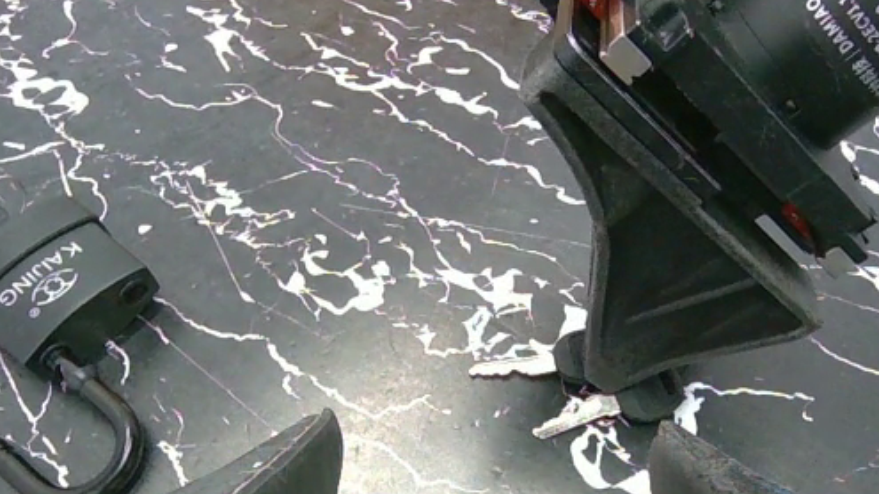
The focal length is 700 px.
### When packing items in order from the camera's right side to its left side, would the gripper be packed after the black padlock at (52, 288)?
No.

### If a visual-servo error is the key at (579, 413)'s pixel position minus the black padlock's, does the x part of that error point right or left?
Right.

